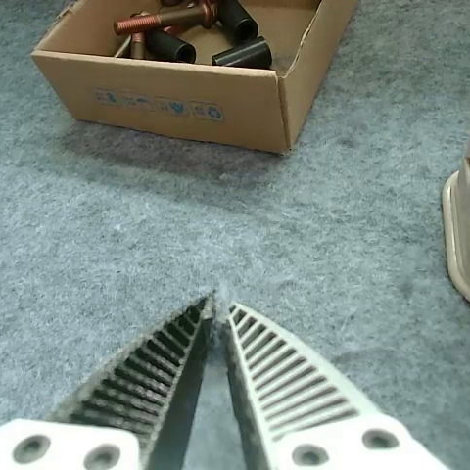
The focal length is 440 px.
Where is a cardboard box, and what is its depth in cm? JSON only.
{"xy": [249, 108], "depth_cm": 21.6}
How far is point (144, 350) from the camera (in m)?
0.104
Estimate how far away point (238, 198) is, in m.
0.229
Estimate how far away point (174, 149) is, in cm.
25.8
